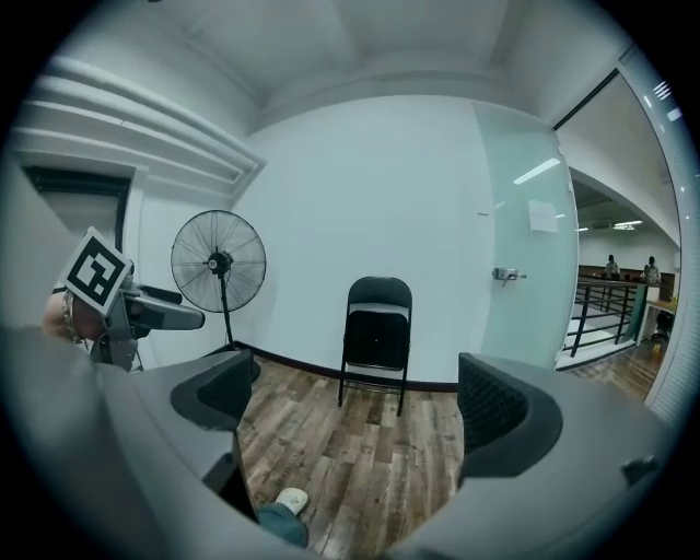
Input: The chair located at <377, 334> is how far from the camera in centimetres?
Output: The distance from the camera to the chair located at <377, 334> is 109.7 cm.
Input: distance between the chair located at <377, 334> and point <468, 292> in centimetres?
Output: The distance separating the chair located at <377, 334> and point <468, 292> is roughly 71.1 cm.
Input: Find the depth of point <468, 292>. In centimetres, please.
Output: The camera depth at point <468, 292> is 102.3 cm.
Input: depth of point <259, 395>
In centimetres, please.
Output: The range from the camera to point <259, 395> is 105.8 cm.
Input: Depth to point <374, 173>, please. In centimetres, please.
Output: From the viewpoint of this photo, point <374, 173> is 109.5 cm away.
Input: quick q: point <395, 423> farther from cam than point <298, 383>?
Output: nope
